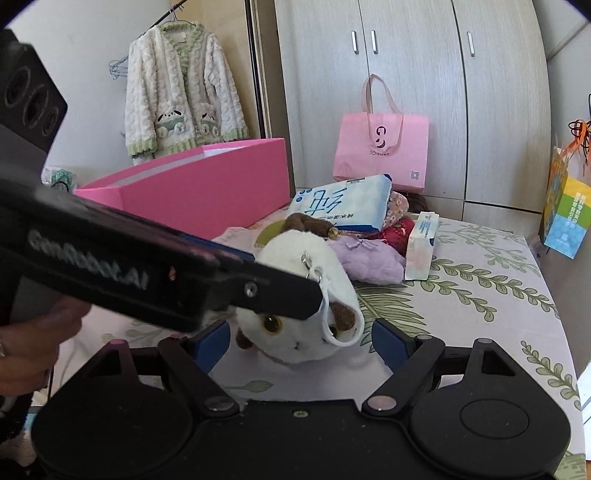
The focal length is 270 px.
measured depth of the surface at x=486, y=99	65.2 centimetres.
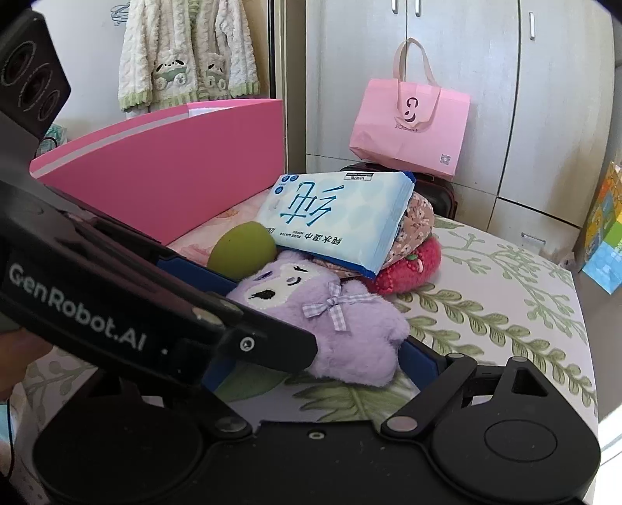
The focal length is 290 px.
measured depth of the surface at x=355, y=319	12.5 centimetres.
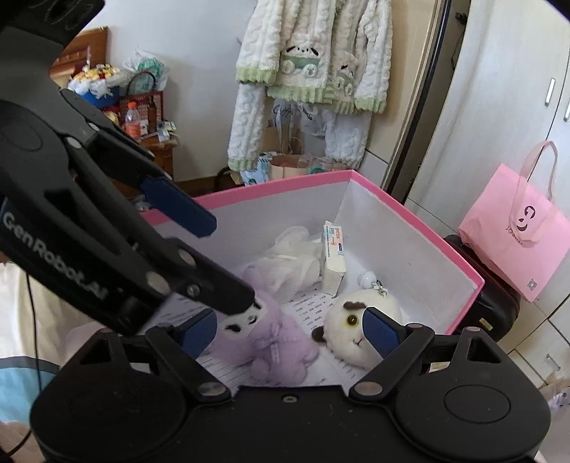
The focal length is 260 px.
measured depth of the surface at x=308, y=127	126.7 centimetres.
